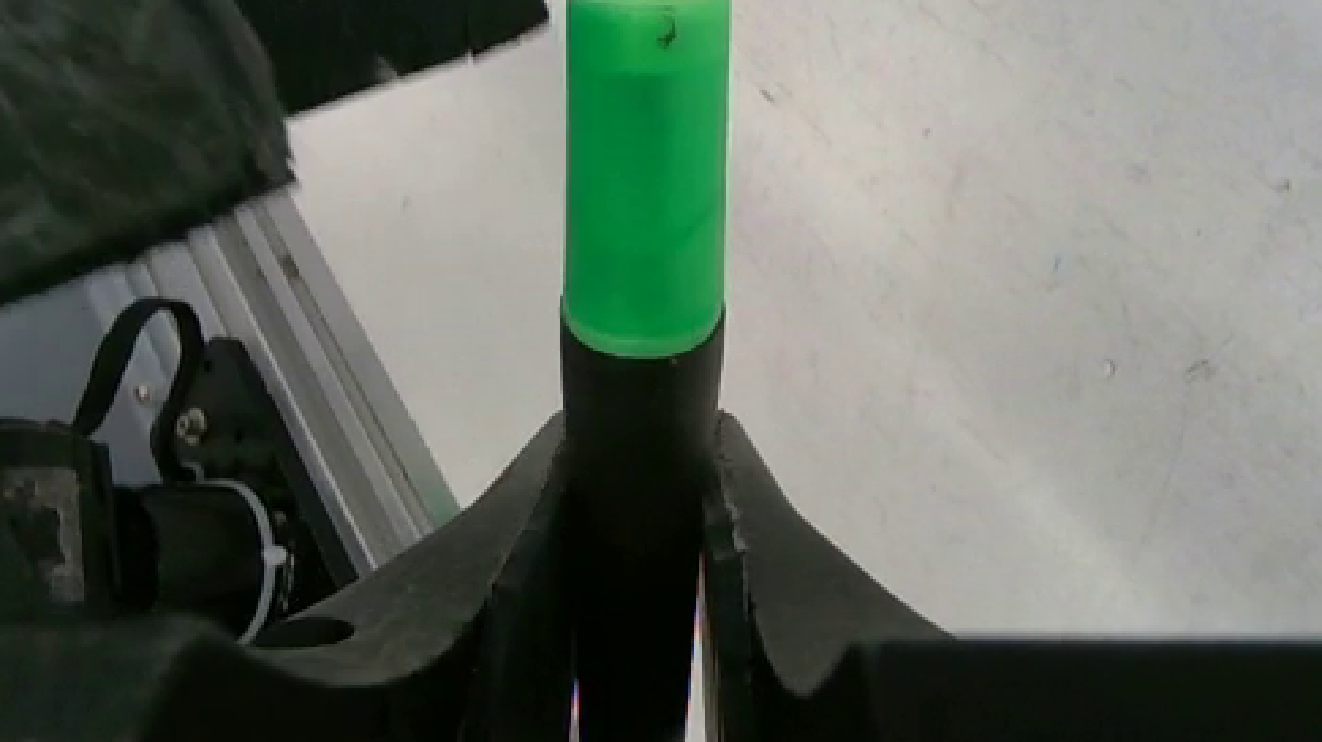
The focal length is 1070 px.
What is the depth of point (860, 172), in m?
0.300
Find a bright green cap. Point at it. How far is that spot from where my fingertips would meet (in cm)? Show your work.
Where the fingertips would meet: pixel (646, 441), depth ≈ 14.9 cm
Bright green cap: pixel (646, 232), depth ≈ 9.7 cm
Ahead = object depth − fingertip depth = 9.7 − 14.9 = -5.2 cm
Right of the fingertips ≈ 0.2 cm
Down from the fingertips ≈ -2.5 cm
Straight-line distance = √(ahead² + right² + down²) = √((-5.2)² + 0.2² + (-2.5)²) = 5.8 cm
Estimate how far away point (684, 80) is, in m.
0.092
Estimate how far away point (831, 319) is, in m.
0.299
